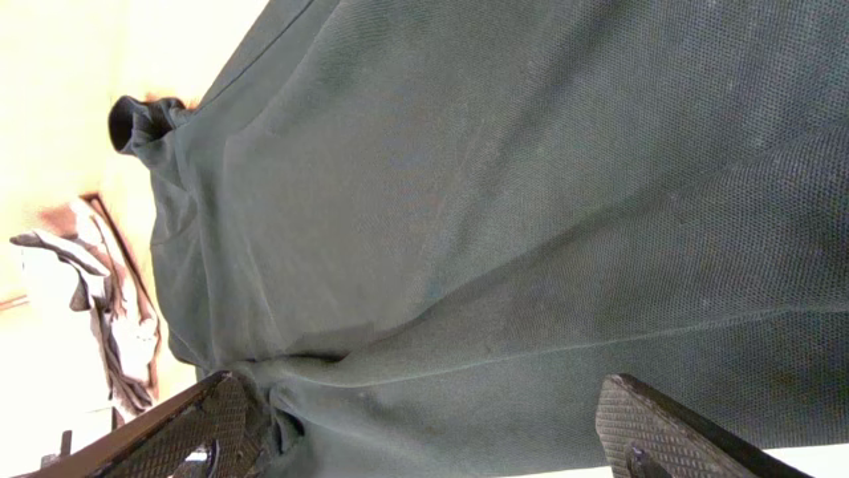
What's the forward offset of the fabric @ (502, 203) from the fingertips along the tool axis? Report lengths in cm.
about 10 cm

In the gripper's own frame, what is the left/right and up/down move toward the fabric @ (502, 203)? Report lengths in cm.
right 3 cm, up 1 cm

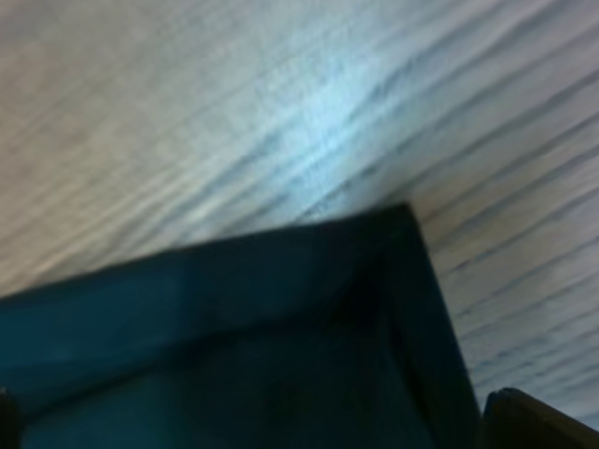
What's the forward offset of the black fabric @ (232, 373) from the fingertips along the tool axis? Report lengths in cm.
about 7 cm

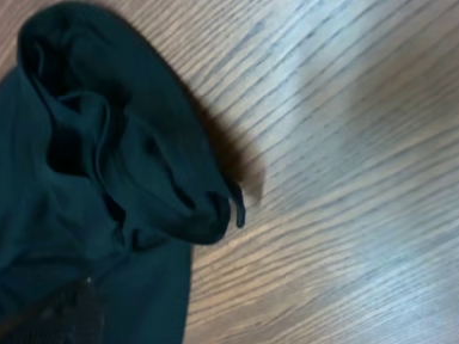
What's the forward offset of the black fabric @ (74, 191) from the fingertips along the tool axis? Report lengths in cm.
about 17 cm

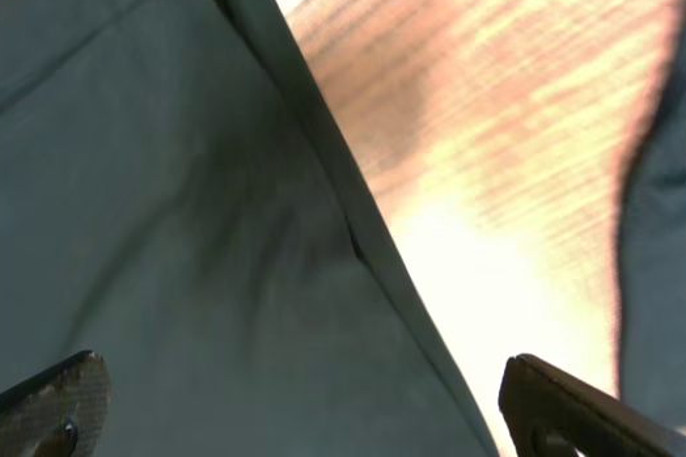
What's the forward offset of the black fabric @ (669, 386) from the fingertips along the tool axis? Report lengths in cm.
about 12 cm

